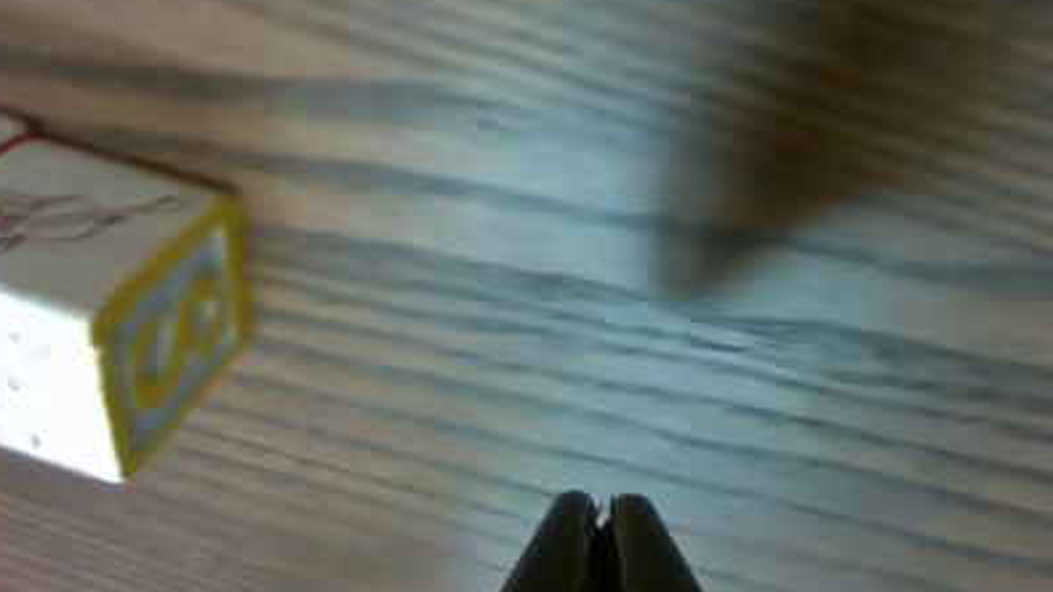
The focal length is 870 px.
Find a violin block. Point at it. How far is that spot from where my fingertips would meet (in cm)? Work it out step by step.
Where the fingertips would meet: pixel (595, 540), depth ≈ 9.5 cm
Violin block: pixel (57, 270), depth ≈ 10.0 cm
Forward = object depth − fingertip depth = 10.0 − 9.5 = 0.5 cm
Right of the fingertips ≈ -6.3 cm
Down from the fingertips ≈ -2.9 cm
Total distance = √(forward² + right² + down²) = √(0.5² + (-6.3)² + (-2.9)²) = 7.0 cm
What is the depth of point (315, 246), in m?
0.120
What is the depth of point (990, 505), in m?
0.115
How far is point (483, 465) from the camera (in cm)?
13.6
